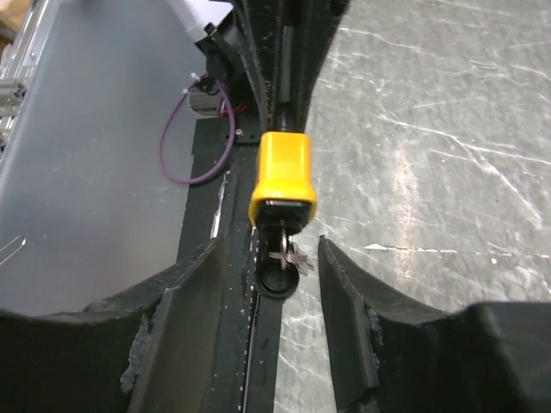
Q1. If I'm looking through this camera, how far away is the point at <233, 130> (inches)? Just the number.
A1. 20.4

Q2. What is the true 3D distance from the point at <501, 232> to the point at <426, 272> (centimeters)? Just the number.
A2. 10.5

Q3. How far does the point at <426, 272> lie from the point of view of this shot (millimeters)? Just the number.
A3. 416

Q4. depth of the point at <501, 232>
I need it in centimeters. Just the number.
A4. 41.4

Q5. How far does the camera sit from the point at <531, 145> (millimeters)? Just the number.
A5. 441

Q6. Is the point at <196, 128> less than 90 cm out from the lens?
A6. yes

